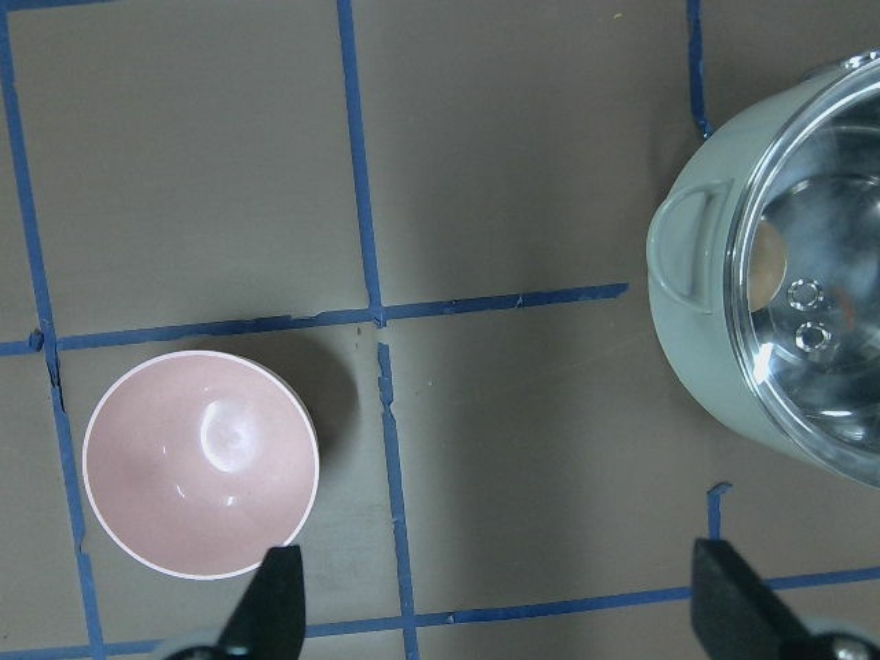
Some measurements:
Query: How far apart are the jaw tips and the lid, in cm?
Result: About 36.7 cm
Query: How far is the pink bowl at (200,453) from the end effector fingertips, in cm?
Result: About 35.8 cm
